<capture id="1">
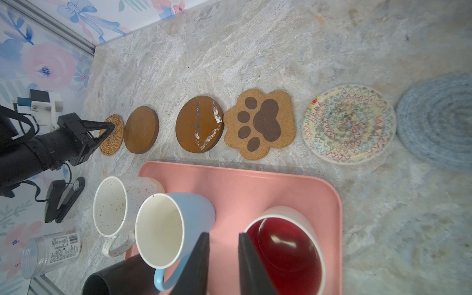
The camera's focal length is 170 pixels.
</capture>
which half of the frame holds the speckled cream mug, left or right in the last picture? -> left
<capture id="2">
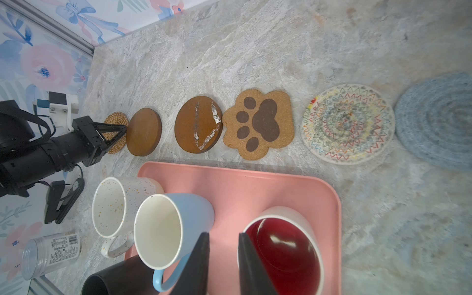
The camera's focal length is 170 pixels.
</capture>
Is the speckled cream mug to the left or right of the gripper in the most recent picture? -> left
